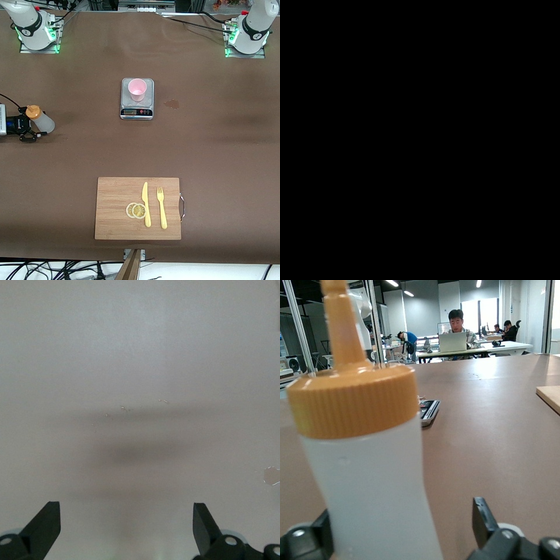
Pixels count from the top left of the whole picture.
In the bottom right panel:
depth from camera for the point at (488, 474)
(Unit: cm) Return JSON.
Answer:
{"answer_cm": 28.8}
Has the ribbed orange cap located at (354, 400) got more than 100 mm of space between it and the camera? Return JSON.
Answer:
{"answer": false}
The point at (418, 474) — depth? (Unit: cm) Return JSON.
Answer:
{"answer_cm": 10.2}
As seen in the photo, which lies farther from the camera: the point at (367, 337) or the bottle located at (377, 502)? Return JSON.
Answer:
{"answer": "point at (367, 337)"}
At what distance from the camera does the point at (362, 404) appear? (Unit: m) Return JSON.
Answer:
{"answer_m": 0.074}
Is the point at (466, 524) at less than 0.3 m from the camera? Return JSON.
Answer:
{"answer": true}
